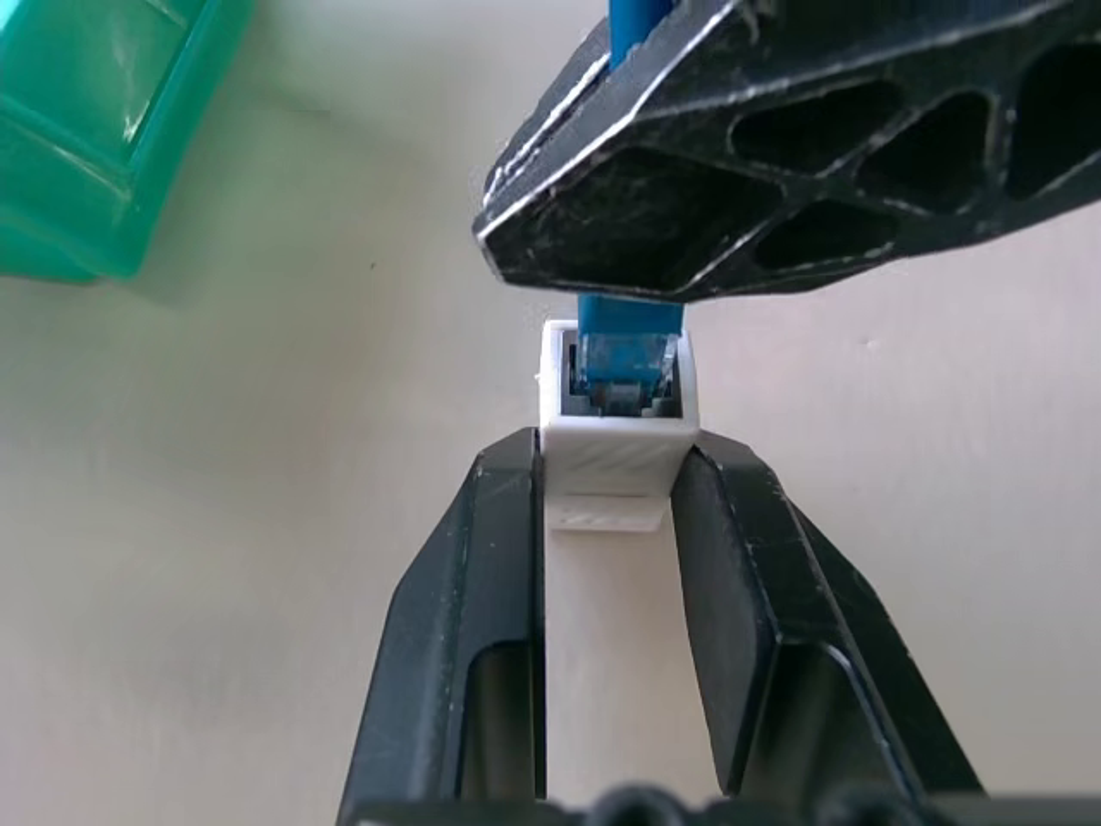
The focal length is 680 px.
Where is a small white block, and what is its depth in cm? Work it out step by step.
Position in the image: (609, 465)
Endpoints: (541, 425), (697, 425)
Apparent size = 697 - 541 = 156 px
Real size ≈ 2.0 cm
Distance from the camera = focal length · real size / apparent size = 680 · 2.0 / 156 = 8.7 cm
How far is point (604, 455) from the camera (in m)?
0.09
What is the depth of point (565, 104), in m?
0.07
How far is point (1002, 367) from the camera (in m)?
0.13
